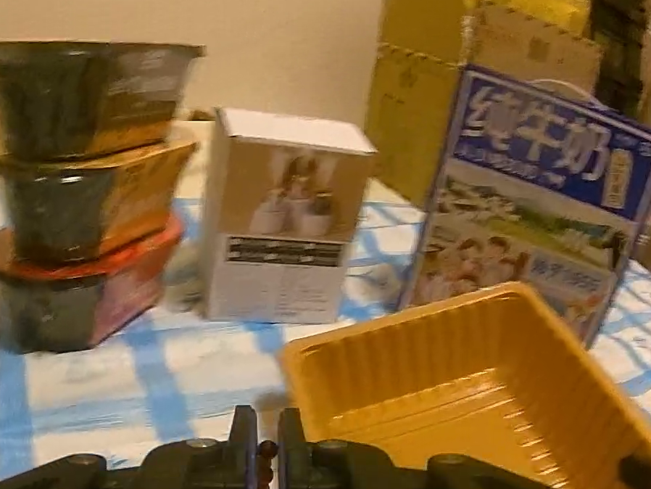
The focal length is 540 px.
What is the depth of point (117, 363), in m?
0.42
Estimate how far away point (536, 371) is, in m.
0.37
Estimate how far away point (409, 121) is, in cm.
93.5
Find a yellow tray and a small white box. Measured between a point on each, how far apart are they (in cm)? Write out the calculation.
Yellow tray: pixel (484, 375), depth ≈ 41.9 cm
Small white box: pixel (286, 178), depth ≈ 44.9 cm
Difference in the image plane ≈ 23.2 cm
Depth difference = 44.9 - 41.9 = 3.0 cm
Distance = sqrt(difference in the image plane^2 + depth difference^2) = sqrt(23.2^2 + 3.0^2) = 23.4 cm
